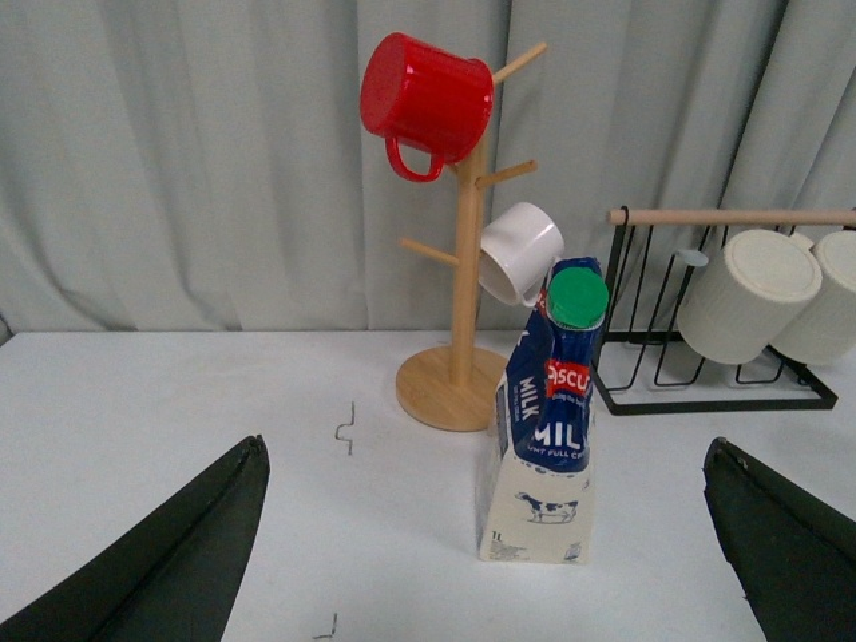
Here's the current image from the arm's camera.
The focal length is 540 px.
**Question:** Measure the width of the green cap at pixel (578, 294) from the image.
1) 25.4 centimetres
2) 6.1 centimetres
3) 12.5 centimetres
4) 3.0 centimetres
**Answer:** 4)

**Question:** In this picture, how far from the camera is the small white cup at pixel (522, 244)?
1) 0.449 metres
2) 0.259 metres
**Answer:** 1)

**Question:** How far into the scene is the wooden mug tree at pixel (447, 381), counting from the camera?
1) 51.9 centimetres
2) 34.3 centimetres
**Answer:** 1)

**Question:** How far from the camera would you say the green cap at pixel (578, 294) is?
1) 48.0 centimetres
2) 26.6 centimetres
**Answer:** 2)

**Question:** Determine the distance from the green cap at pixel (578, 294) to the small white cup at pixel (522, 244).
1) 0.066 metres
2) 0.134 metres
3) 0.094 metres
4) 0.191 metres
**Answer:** 4)

